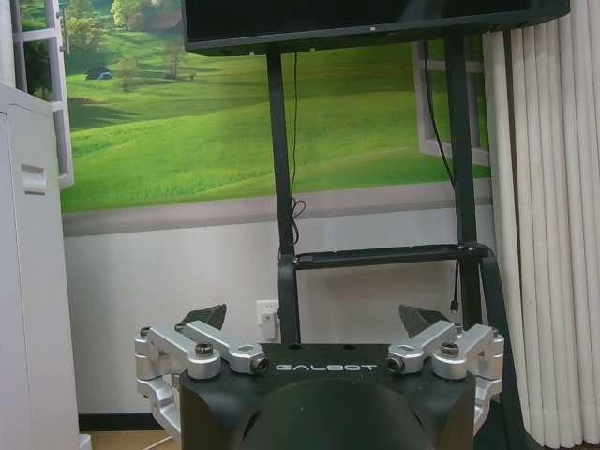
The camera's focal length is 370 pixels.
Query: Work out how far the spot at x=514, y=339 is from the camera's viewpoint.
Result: Around 1019 mm.
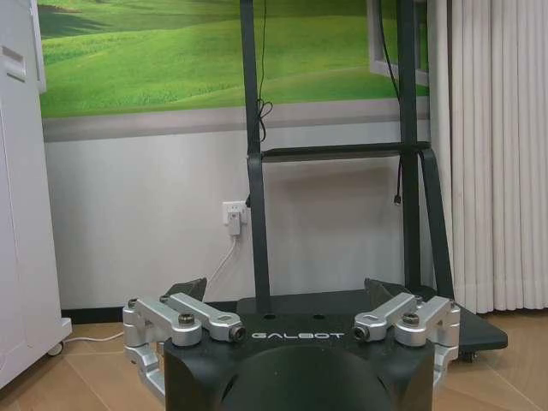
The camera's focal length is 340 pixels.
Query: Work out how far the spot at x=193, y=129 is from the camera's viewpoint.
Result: Around 1218 mm.
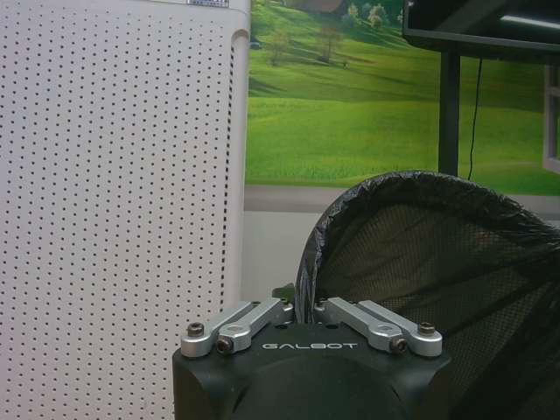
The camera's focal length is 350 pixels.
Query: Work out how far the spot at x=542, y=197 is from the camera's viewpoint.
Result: Around 1196 mm.
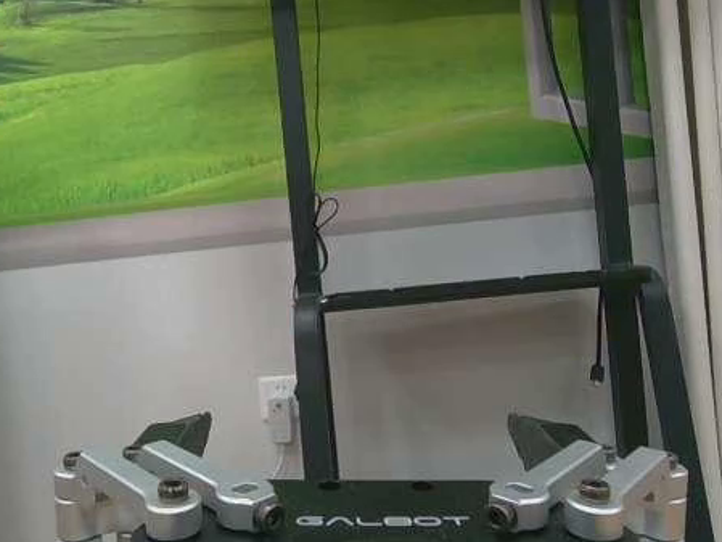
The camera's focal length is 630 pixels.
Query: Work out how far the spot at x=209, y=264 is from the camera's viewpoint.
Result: Around 1212 mm.
